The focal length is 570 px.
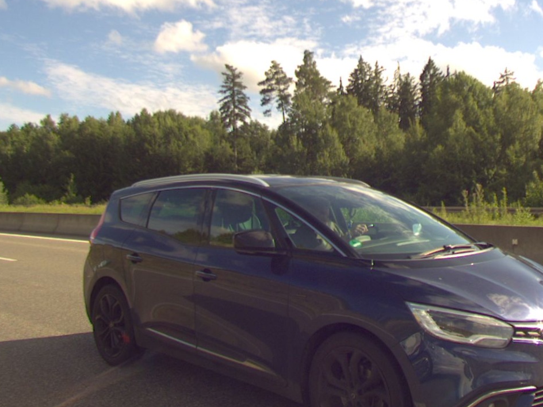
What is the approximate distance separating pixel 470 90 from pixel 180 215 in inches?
2523

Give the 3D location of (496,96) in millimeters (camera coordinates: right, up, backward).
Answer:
(25489, 11743, -62089)

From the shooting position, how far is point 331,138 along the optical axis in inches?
2941

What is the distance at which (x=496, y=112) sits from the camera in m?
62.6

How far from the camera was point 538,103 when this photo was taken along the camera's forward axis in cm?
5372

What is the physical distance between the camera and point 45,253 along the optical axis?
52.4 ft

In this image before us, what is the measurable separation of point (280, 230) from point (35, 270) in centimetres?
805

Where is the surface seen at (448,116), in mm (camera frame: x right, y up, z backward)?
(20711, 9850, -64718)

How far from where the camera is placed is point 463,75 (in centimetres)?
6576

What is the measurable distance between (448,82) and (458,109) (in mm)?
4517

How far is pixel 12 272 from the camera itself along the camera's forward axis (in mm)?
12189

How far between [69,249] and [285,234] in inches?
492

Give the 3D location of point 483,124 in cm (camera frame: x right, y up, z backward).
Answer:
(2255, 815, -5855)

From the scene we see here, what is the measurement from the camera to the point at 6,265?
13484mm

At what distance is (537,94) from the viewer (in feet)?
190

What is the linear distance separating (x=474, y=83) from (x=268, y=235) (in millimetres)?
64402

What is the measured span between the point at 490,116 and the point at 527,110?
17.3 feet

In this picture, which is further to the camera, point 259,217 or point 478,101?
point 478,101

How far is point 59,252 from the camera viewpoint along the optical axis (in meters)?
16.1
